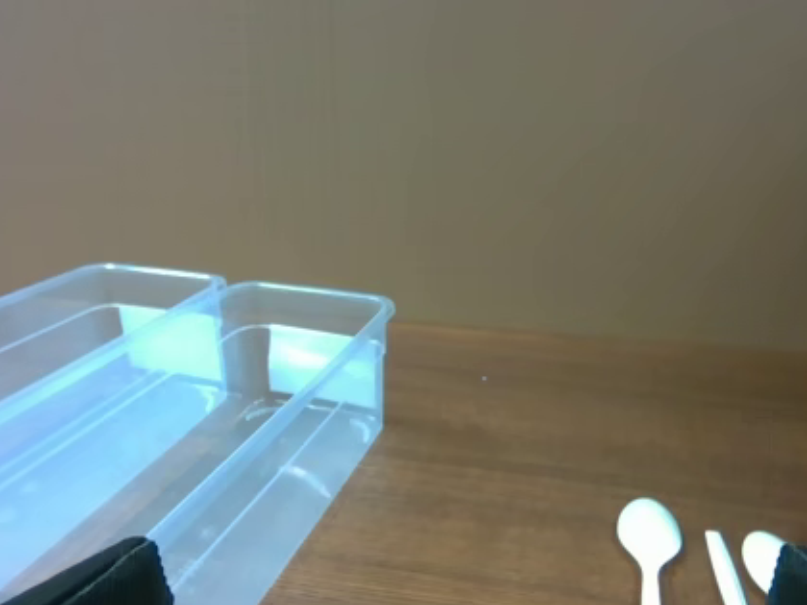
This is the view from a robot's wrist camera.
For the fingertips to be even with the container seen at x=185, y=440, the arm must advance thirty centimetres.
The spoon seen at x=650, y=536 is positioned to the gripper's right.
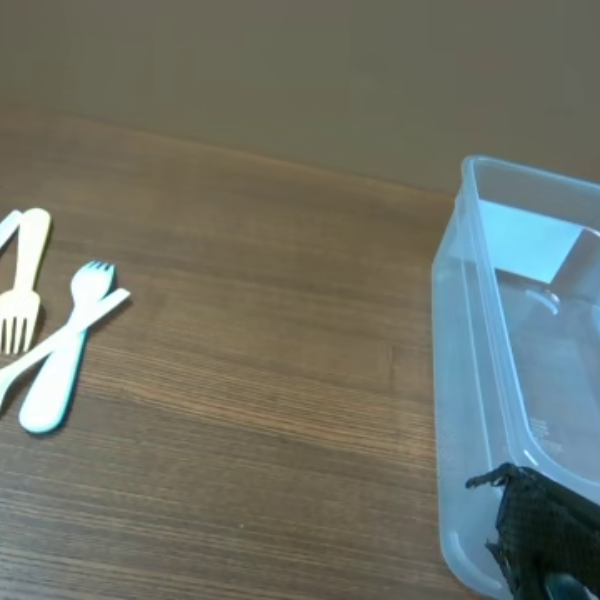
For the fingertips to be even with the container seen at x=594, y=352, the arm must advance twenty-eight centimetres.
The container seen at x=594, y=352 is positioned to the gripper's right.
